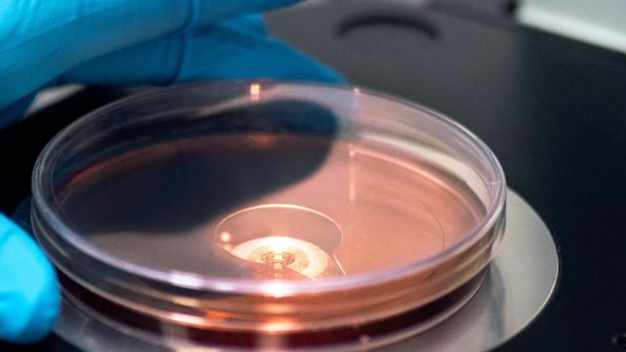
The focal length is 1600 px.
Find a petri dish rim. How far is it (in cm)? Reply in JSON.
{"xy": [255, 286], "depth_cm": 29.1}
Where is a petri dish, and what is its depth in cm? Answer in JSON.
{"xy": [264, 220], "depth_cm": 33.7}
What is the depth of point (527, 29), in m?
0.41
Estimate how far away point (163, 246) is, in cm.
32.3
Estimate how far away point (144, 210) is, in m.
0.34
